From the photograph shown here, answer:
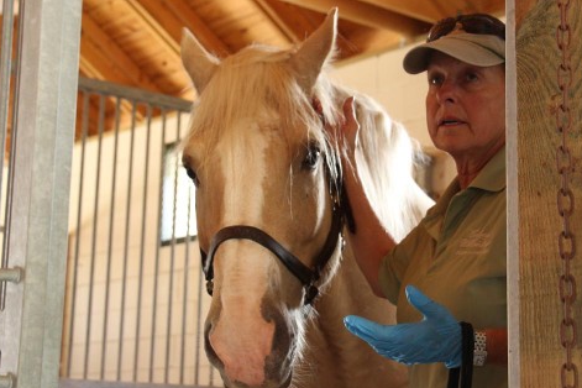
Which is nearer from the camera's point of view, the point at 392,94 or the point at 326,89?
the point at 326,89

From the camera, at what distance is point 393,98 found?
5.00 m

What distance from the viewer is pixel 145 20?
6265mm

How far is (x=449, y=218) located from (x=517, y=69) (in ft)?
2.37

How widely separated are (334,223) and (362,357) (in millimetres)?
333

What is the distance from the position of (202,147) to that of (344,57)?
3.72 metres

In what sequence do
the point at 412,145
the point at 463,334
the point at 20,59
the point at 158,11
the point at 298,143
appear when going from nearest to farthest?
the point at 463,334 → the point at 20,59 → the point at 298,143 → the point at 412,145 → the point at 158,11

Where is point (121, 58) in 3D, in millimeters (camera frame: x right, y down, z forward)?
(-1149, -919, 6822)

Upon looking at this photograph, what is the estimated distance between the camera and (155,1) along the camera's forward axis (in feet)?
19.8

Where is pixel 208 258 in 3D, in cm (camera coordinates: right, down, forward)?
(-16, 12, 193)

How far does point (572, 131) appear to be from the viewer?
107 centimetres

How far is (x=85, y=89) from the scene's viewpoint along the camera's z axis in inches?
151

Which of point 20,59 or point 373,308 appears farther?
point 373,308

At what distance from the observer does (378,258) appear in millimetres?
2122

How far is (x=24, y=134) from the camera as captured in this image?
5.28ft

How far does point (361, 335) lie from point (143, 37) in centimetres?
542

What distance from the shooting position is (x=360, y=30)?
17.9 feet

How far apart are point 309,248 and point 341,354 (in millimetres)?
331

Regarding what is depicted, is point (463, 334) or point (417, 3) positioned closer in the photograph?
point (463, 334)

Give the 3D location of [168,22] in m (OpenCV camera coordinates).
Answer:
(-0.74, -1.04, 6.10)

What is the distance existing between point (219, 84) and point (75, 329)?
5.70 metres

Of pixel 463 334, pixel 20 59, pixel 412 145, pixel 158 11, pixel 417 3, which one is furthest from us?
pixel 158 11

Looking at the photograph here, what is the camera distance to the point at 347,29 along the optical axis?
553 cm
